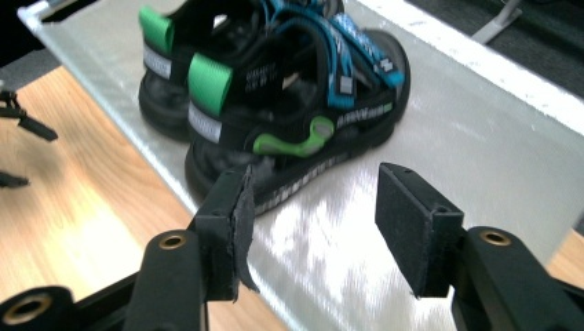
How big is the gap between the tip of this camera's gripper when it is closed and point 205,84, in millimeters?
85

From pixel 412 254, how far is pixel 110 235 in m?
0.41

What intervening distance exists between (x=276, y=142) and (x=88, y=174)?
1.224ft

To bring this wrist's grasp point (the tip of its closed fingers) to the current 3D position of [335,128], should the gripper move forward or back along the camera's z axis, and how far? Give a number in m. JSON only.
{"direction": "forward", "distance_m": 0.083}

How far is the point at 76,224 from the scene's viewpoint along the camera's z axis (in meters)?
0.39

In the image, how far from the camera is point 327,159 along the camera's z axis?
0.672ft

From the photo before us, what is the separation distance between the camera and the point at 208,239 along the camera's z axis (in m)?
0.07

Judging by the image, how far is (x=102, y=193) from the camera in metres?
0.41

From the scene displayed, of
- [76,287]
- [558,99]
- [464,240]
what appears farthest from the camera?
[76,287]

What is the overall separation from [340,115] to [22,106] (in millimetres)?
548

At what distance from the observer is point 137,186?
41.2 centimetres

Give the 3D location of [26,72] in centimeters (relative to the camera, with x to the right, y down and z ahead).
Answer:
(-128.7, -45.1, 144.7)

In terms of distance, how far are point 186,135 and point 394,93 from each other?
15.3 centimetres

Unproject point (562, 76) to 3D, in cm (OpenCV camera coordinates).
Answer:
(115.5, -37.8, 126.8)

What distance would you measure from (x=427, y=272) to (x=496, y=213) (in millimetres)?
161

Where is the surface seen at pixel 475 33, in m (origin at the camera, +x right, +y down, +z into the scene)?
(0.845, -0.602, 1.362)

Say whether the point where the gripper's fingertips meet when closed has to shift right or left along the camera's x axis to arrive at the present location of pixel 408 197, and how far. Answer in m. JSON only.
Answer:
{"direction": "right", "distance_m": 0.022}

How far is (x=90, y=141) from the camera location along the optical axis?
17.54 inches

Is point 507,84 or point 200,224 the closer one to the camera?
point 200,224

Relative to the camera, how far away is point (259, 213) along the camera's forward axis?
20.0 centimetres

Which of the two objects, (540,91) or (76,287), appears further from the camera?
(76,287)

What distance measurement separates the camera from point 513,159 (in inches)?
8.40

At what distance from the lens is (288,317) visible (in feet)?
0.56

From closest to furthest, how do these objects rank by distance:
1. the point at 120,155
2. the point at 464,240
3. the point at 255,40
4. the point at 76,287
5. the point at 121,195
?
1. the point at 464,240
2. the point at 255,40
3. the point at 76,287
4. the point at 121,195
5. the point at 120,155

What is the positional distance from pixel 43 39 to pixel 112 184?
0.666 ft

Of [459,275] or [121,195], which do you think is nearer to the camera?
[459,275]

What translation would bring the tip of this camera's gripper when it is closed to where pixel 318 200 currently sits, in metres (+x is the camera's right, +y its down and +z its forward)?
(0.010, 0.018, 0.093)
